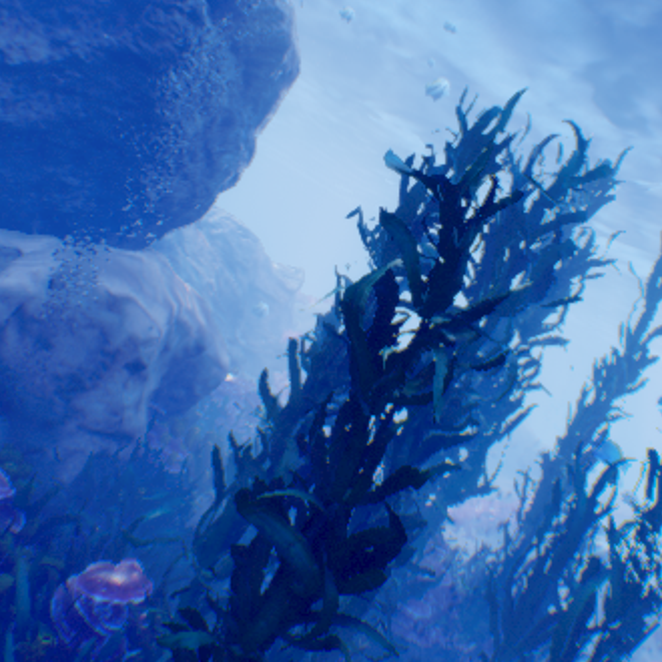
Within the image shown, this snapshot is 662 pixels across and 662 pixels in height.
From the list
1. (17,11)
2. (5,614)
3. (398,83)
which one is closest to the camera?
(5,614)

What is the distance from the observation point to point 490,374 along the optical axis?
354 inches

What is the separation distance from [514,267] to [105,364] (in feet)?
16.7

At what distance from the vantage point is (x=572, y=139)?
21.2 m

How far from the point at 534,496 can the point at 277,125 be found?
4977cm

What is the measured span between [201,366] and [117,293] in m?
2.32

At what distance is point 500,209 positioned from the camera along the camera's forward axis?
346 cm

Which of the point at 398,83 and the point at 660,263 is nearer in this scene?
the point at 660,263

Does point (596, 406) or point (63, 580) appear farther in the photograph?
point (596, 406)

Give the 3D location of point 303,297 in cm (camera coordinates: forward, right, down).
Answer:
(2877, -110, -168)

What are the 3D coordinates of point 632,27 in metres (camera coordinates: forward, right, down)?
(13.06, 6.86, -6.88)

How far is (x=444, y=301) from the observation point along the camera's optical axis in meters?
3.63

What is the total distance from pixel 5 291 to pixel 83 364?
1229 millimetres

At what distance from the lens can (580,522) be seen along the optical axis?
6.79m

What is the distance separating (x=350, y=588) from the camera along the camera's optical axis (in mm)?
3650

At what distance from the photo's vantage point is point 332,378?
575cm

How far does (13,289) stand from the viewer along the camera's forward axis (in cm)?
778

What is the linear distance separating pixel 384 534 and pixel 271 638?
3.27 feet

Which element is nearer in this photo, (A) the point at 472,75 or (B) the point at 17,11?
(B) the point at 17,11

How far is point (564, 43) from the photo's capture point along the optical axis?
50.3 feet

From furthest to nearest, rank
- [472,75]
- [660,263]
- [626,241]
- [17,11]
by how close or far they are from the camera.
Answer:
1. [626,241]
2. [472,75]
3. [660,263]
4. [17,11]

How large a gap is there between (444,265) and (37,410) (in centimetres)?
618

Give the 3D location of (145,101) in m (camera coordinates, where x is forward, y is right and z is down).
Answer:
(8.55, -2.52, -3.17)
